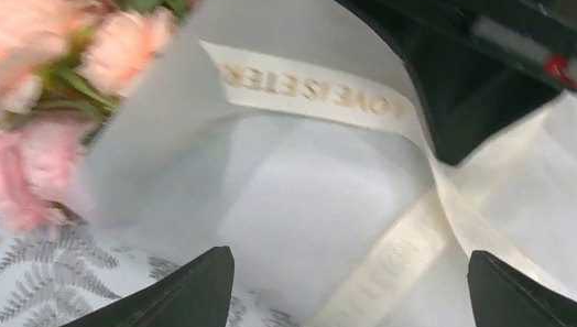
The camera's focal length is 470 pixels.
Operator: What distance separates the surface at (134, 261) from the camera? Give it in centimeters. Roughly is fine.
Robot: 32
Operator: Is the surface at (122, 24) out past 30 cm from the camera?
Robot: No
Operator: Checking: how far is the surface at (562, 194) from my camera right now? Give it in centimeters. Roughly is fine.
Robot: 23
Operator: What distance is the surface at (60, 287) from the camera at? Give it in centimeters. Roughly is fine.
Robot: 34
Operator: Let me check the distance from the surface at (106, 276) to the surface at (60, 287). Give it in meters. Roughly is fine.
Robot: 0.04
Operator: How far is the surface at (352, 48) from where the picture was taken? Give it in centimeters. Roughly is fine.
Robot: 22
